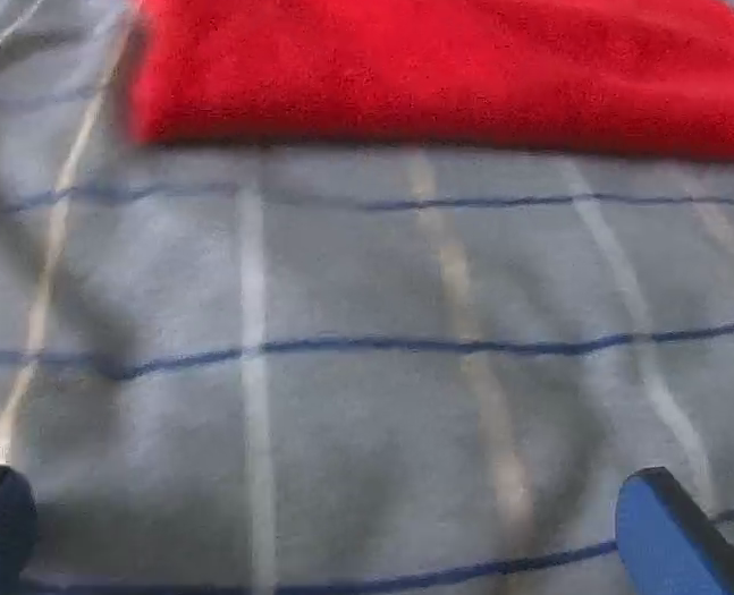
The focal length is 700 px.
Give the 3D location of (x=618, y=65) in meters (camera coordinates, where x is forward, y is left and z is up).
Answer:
(0.257, -0.102, 0.092)

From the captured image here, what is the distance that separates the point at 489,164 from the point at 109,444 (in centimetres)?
14.2

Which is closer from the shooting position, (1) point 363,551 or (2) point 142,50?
(1) point 363,551

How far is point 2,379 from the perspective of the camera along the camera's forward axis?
128 mm

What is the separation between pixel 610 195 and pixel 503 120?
4.2 cm

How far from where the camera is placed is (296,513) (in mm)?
123

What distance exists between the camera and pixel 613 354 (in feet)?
0.538

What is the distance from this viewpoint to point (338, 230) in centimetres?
17.7

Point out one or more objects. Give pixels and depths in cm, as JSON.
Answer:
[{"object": "wrinkled grey-blue checked duvet", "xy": [216, 374], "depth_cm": 13.9}]

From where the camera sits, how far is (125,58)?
22.5 cm

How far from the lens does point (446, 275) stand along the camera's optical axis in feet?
0.563

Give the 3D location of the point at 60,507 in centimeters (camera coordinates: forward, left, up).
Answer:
(11.4, 5.5, -3.8)

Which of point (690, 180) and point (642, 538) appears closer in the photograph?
point (642, 538)

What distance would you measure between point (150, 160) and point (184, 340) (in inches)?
2.61

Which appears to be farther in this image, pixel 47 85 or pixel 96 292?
pixel 47 85

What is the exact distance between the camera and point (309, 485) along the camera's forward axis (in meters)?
0.127

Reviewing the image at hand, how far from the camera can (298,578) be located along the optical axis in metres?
0.116

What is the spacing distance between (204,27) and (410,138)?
0.074m
